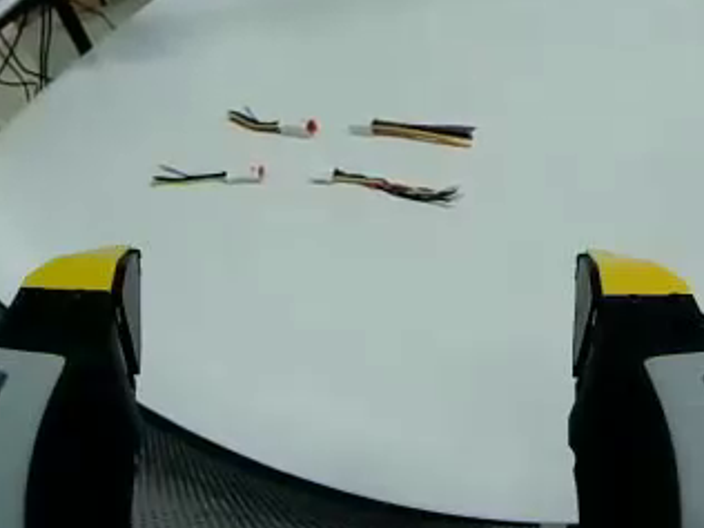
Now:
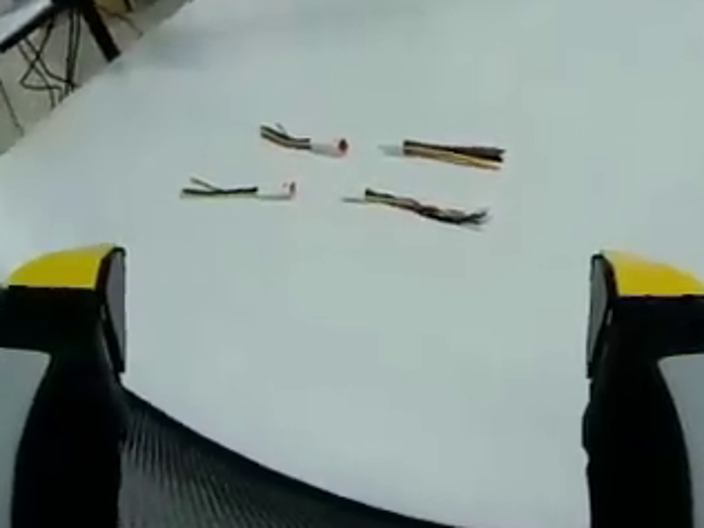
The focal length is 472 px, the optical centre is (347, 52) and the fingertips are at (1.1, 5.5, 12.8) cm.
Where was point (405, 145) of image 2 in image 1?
[374, 124]
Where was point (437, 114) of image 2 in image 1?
[406, 94]
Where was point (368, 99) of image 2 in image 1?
[339, 82]
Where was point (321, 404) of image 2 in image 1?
[296, 389]
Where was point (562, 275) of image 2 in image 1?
[536, 254]
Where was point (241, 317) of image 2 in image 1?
[214, 303]
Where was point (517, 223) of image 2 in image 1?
[488, 200]
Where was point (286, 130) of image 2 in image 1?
[254, 114]
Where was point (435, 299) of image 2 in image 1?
[407, 279]
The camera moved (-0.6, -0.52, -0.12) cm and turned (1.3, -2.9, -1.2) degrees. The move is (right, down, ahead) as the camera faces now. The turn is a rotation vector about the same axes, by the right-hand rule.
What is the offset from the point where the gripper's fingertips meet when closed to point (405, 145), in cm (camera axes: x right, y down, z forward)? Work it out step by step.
Same point in image 1: (374, 124)
Lens distortion: small
Corrected for the turn = (374, 124) rotated by (-1.3, 2.9, 1.2) degrees = (397, 136)
Shift in y = 136 − 145 = -9 px, too small to triangulate
Estimated depth ≈ 31.0 cm
Right of the camera = (x − centre x) × depth / focal length = (405 − 347) × 31.0 / 472 = 3.8 cm
Down from the camera = (y − centre y) × depth / focal length = (145 − 52) × 31.0 / 472 = 6.1 cm
Offset = (right, down, depth) − fingertips = (3.8, 6.1, 31.0) − (1.1, 5.5, 12.8) = (2.7, 0.6, 18.2) cm
If I closed now, would that point be between the fingertips? no
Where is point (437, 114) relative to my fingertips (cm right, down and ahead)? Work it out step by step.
Same point in image 1: (406, 94)
Lens distortion: small
Corrected for the turn = (406, 94) rotated by (-1.3, 2.9, 1.2) degrees = (430, 107)
Shift in x = 430 − 437 = -7 px, too small to triangulate
Estimated depth ≈ 33.3 cm
Right of the camera ≈ 6.5 cm
Down from the camera ≈ 4.4 cm
Offset = (right, down, depth) − fingertips = (6.5, 4.4, 33.3) − (1.1, 5.5, 12.8) = (5.4, -1.1, 20.5) cm
If I closed now, would that point be between the fingertips? no
